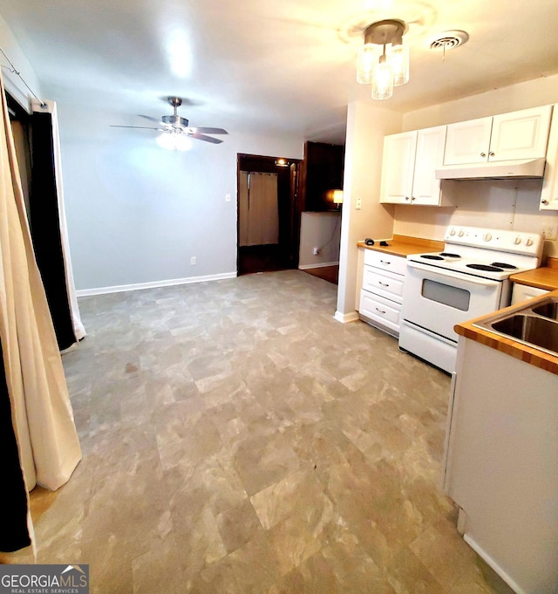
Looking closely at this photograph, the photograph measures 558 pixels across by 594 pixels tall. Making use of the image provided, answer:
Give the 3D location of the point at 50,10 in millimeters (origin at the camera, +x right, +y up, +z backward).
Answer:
(-1323, 1659, -1854)

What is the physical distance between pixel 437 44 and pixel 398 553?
2783mm

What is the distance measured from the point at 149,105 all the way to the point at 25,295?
3182 millimetres

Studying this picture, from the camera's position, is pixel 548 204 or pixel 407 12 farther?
pixel 548 204

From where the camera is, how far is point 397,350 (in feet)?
9.95

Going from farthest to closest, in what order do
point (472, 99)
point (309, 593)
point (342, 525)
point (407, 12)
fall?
point (472, 99)
point (407, 12)
point (342, 525)
point (309, 593)

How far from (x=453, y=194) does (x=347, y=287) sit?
4.51 feet

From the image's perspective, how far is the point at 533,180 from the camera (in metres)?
2.57

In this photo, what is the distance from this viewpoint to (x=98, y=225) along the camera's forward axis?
171 inches

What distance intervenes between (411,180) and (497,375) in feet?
8.35

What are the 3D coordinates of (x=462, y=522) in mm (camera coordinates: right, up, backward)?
(769, -942, -1343)

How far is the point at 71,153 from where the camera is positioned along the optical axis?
4012 millimetres

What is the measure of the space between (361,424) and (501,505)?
899 mm

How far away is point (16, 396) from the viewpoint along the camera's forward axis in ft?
4.47

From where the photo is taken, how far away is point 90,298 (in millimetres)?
4340

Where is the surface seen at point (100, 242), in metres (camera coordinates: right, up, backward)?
(-2.45, 0.74, -4.40)

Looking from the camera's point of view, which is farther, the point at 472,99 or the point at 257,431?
the point at 472,99

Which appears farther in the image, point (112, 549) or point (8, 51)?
point (8, 51)

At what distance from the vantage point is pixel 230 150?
498cm

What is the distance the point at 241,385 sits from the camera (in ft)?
8.02

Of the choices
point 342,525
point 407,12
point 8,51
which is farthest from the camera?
point 8,51

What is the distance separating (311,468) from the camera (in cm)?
169

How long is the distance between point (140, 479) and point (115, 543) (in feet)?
1.07
